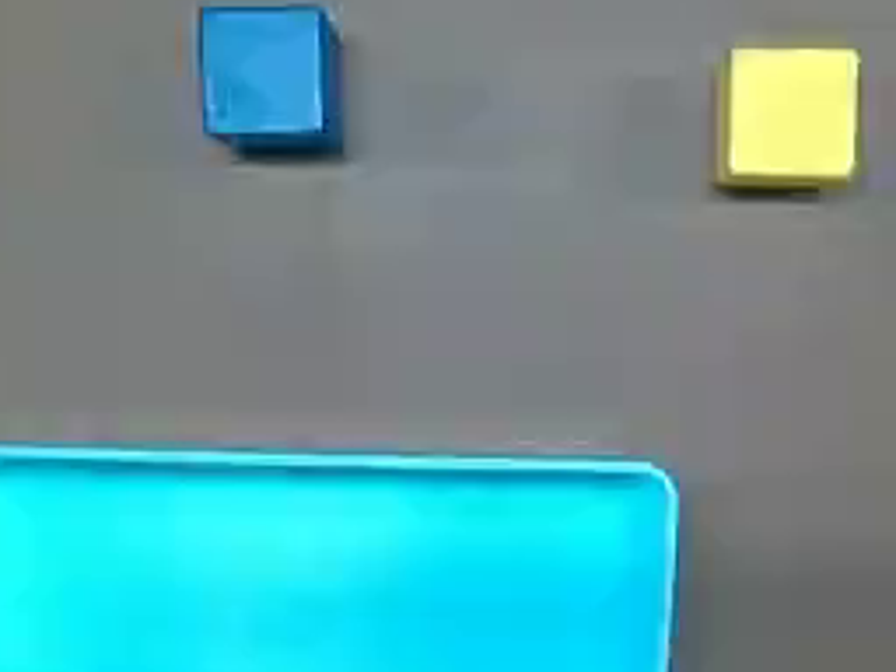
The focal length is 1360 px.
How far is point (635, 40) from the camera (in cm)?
56.9
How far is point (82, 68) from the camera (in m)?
0.574
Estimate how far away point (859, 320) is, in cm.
58.7
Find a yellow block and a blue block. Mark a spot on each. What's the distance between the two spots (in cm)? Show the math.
Yellow block: pixel (785, 96), depth ≈ 52.6 cm
Blue block: pixel (267, 54), depth ≈ 52.4 cm
Gap across the image ≈ 20.2 cm
Depth gap = 52.6 - 52.4 = 0.2 cm
Total distance = √(gap across the image² + depth gap²) = √(20.2² + 0.2²) = 20.2 cm
